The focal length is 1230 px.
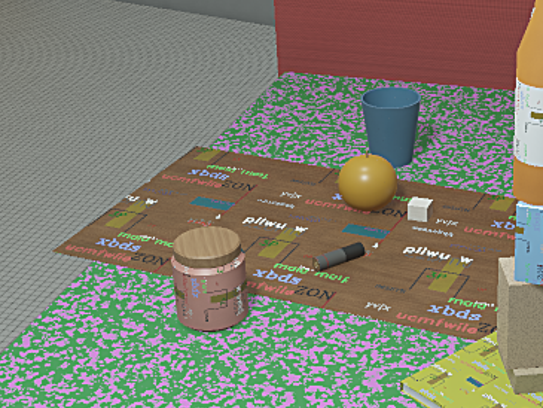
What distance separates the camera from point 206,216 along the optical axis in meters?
1.614

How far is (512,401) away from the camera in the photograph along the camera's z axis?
3.893 feet

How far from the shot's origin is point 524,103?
1.085 meters

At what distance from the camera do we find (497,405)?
118.2 centimetres

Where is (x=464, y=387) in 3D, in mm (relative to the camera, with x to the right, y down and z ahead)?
(191, 182, 1212)

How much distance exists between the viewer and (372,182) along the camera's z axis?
1.557 meters

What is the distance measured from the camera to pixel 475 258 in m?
1.471

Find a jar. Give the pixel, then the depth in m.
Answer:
(210, 279), 1.324 m

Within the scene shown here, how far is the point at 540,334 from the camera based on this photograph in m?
1.177

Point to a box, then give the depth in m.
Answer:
(539, 241), 1.128 m

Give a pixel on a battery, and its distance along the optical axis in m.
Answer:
(338, 256), 1.465 m

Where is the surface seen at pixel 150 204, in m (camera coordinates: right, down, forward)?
(-0.160, 0.001, 1.655)

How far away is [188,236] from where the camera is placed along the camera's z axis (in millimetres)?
1362

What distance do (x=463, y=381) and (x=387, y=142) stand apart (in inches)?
21.37
